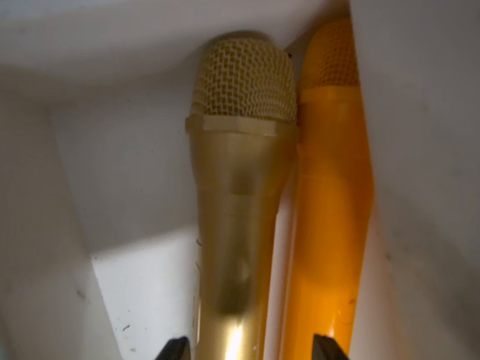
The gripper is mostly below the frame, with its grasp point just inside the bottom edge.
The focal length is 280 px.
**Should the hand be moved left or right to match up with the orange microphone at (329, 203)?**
Right

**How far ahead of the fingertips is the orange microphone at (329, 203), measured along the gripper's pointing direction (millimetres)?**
44 mm

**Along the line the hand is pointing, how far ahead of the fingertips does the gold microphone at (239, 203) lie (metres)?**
0.03 m

